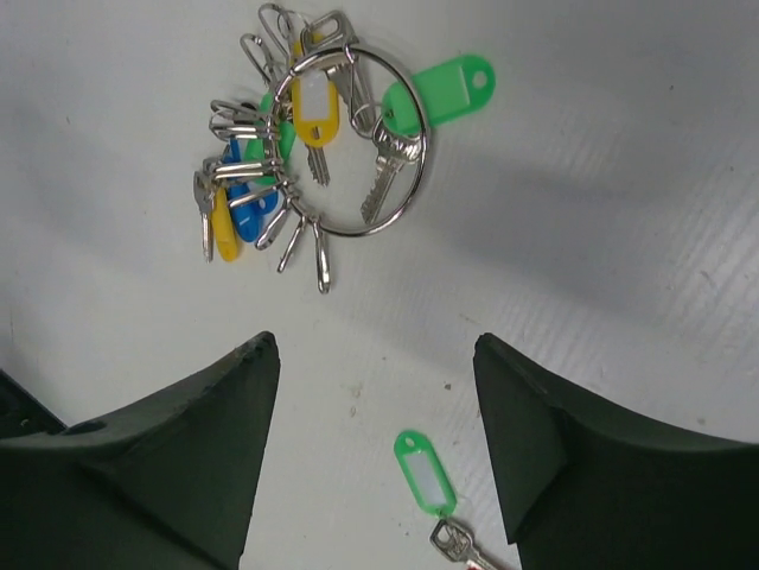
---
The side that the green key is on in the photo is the left.
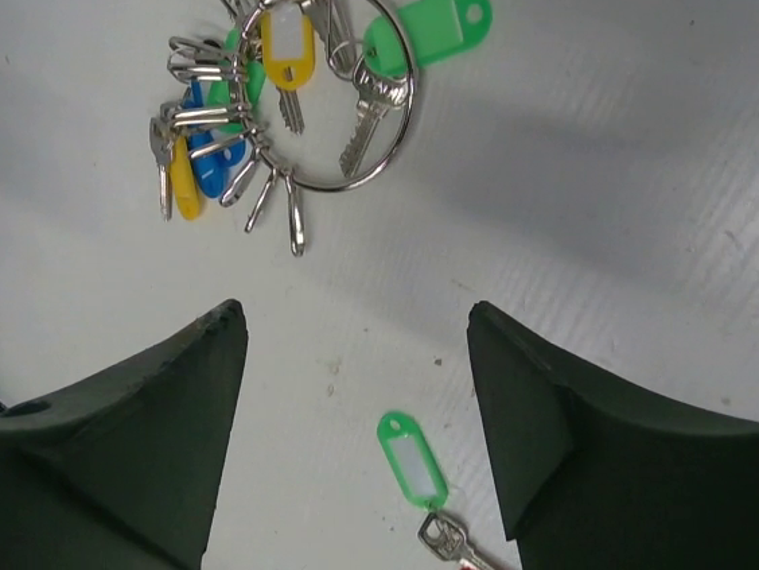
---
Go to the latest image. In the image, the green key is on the left.
